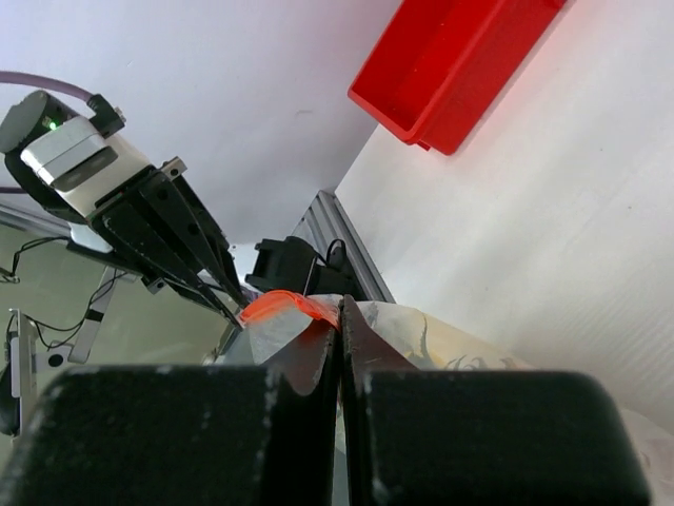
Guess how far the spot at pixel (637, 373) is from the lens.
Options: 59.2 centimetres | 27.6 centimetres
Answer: 27.6 centimetres
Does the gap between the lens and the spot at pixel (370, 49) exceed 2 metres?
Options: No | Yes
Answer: No
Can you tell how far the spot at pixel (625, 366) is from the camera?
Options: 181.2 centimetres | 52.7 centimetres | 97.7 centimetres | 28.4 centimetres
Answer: 28.4 centimetres
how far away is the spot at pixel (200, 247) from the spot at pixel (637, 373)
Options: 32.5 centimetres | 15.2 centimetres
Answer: 32.5 centimetres
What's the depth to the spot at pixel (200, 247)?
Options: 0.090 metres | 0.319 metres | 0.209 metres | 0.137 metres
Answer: 0.319 metres
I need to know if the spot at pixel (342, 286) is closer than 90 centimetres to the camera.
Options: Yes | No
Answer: Yes
